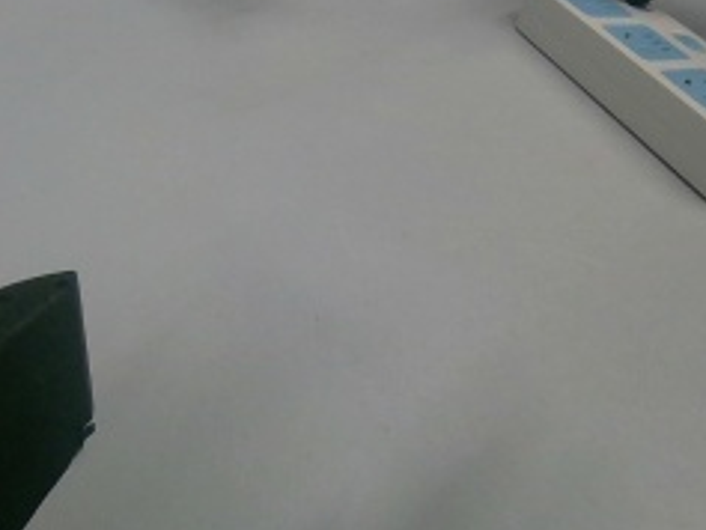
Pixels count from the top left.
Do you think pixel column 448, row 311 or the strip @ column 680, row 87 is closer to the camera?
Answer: Pixel column 448, row 311.
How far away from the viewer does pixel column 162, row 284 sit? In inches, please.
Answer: Roughly 7.6 inches from the viewpoint.
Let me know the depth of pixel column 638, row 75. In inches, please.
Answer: Roughly 11.9 inches.
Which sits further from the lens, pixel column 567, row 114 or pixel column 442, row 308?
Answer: That's pixel column 567, row 114.
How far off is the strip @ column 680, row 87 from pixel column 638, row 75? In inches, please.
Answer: 0.8 inches or so.
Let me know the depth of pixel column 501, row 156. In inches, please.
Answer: 10.9 inches, roughly.
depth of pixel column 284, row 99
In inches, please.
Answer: Depth: 10.7 inches.
